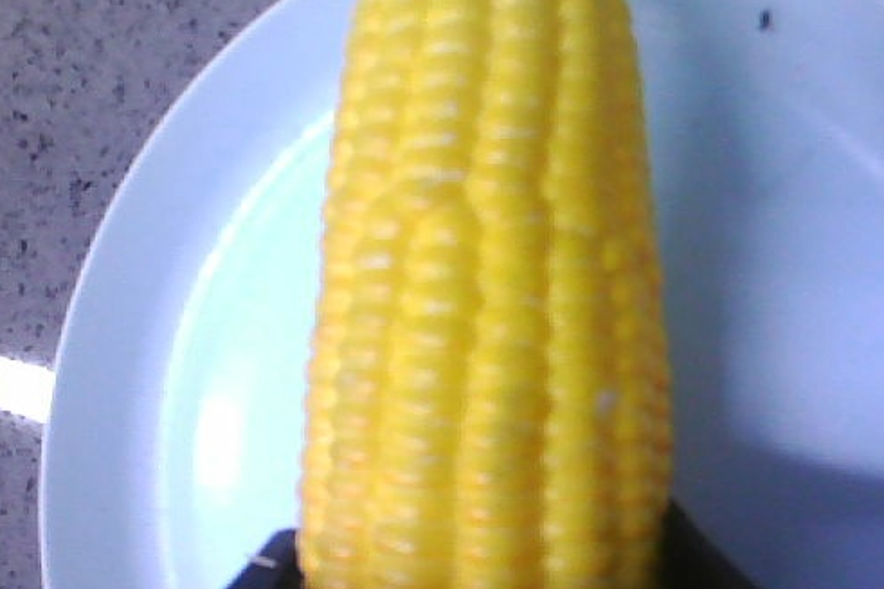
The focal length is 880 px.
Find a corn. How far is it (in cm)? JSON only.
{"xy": [490, 445], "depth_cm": 9.5}
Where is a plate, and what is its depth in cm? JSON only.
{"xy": [854, 181], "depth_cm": 12.6}
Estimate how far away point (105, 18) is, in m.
0.22
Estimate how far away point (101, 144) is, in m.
0.22
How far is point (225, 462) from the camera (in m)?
0.18
